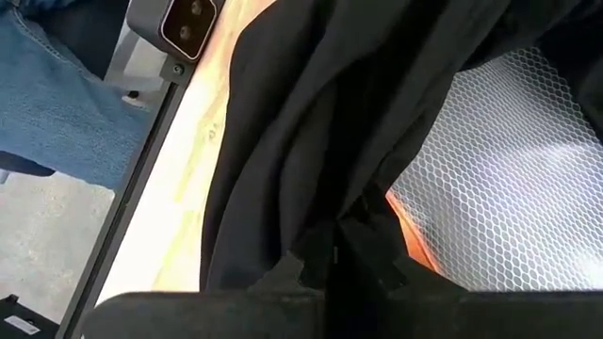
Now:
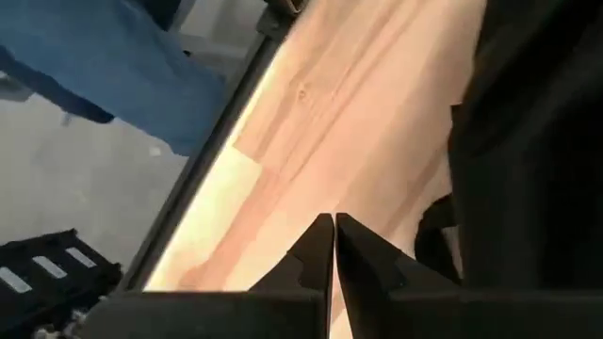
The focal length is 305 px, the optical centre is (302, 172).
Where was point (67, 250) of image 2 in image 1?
[6, 320]
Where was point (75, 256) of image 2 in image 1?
[15, 324]
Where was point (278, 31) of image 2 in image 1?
[182, 76]
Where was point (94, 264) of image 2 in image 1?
[37, 329]
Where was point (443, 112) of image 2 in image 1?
hidden
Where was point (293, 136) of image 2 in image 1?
[209, 173]
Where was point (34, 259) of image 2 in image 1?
out of view
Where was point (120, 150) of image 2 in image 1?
[70, 199]
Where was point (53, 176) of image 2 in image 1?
out of view
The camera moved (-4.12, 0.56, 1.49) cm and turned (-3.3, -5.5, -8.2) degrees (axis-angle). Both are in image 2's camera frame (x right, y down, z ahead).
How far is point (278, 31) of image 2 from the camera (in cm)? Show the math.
Same point in image 1: (182, 76)
Lens distortion: small
Without the rotation = (182, 76) rotated by (3.3, 5.5, 8.2) degrees = (228, 46)
Parallax in x = 228 - 278 = -50 px
Pixels from centre = 228 - 302 = -74 px
Depth = (focal length × move right - pixels from centre × move ahead) / parallax = (305 × (-4.12) - (-74) × 1.49) / (-50) = (-1256.6 - (-110.26)) / (-50) = -1146.34 / (-50) = 22.9 cm
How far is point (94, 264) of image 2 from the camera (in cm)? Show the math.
Same point in image 1: (37, 329)
Lens distortion: small
Without the rotation = (37, 329) rotated by (3.3, 5.5, 8.2) degrees = (74, 264)
Parallax in x = 74 - 94 = -20 px
Pixels from centre = 74 - 302 = -228 px
Depth = (focal length × move right - pixels from centre × move ahead) / parallax = (305 × (-4.12) - (-228) × 1.49) / (-20) = (-1256.6 - (-339.72)) / (-20) = -916.88 / (-20) = 45.8 cm
